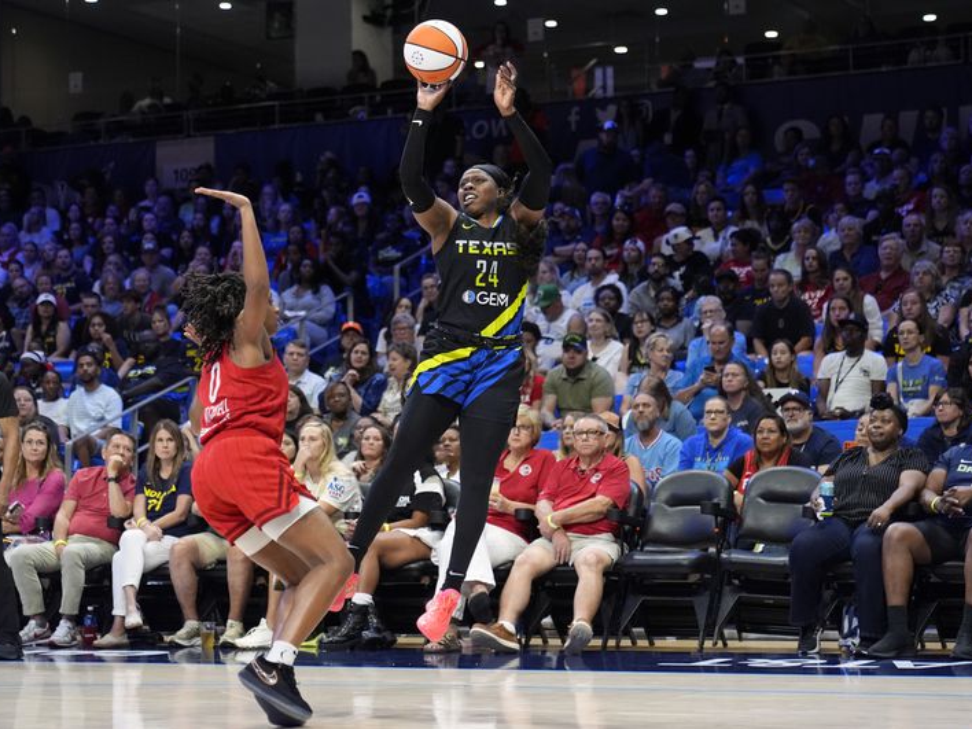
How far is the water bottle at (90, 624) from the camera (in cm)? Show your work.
Endpoints: (89, 605), (89, 648)
Actual size ≈ 28.2 cm
Apparent size = 648 − 605 = 43 px
Focal length ≈ 1430 px
Depth = focal length × actual size / apparent size = 1430 × 28.2 / 43 = 937.8 cm
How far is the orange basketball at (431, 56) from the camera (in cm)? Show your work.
Endpoints: (435, 19), (435, 85)
Actual size ≈ 25.5 cm
Apparent size = 85 − 19 = 66 px
Depth = focal length × actual size / apparent size = 1430 × 25.5 / 66 = 552.5 cm
